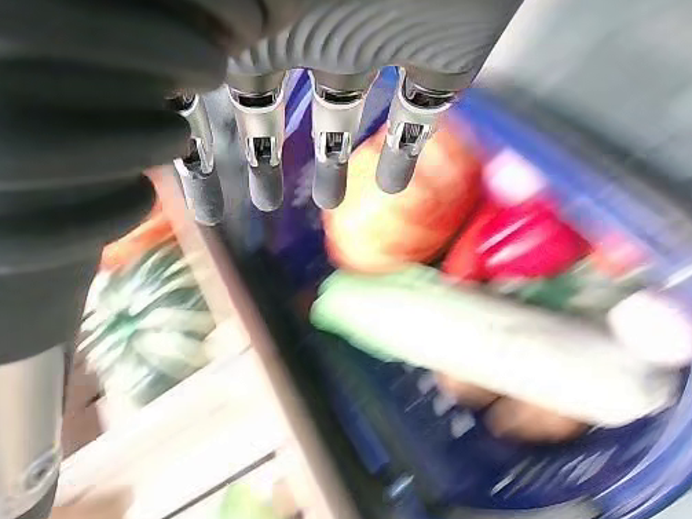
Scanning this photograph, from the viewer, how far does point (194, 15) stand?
0.05 meters

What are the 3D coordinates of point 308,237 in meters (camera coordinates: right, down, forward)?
(-0.052, -0.030, 0.605)

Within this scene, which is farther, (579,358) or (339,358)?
(339,358)

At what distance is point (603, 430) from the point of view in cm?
41.4

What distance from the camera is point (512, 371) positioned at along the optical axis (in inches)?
16.21

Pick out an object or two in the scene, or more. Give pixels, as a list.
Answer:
- dark green striped vegetable [145,321]

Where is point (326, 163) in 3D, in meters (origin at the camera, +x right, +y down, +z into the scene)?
(-0.008, -0.036, 0.170)

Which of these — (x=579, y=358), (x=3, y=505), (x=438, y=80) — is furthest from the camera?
(x=579, y=358)

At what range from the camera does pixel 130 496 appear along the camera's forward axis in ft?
1.79

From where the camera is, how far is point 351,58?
3.53 inches

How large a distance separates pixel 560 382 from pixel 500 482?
10.9 centimetres

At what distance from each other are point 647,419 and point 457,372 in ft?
0.50

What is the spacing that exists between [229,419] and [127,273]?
0.745 ft

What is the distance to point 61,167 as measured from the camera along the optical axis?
1.79 inches

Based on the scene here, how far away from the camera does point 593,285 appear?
446 mm

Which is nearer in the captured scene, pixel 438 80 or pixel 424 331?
pixel 438 80

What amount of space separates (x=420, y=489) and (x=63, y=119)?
1.448ft

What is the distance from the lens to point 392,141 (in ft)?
0.53
